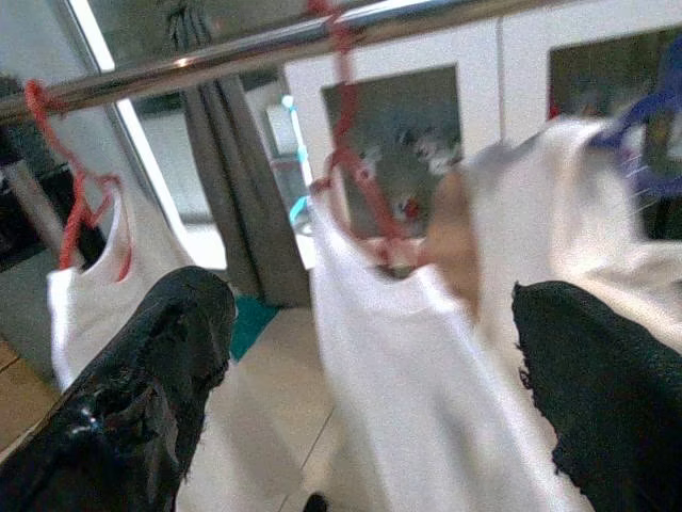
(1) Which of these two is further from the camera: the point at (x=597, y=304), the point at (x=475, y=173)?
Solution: the point at (x=475, y=173)
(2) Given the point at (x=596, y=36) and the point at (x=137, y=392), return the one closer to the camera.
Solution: the point at (x=137, y=392)
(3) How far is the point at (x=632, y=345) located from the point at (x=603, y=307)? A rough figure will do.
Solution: 1 centimeter
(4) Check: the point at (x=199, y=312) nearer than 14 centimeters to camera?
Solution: yes
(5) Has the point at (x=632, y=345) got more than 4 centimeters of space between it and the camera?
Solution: yes
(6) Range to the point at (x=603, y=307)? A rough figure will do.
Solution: 8 centimeters
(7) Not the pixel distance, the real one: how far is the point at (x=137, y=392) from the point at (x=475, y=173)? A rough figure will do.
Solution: 27 centimeters
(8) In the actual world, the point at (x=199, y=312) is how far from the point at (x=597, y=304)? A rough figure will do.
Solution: 8 centimeters
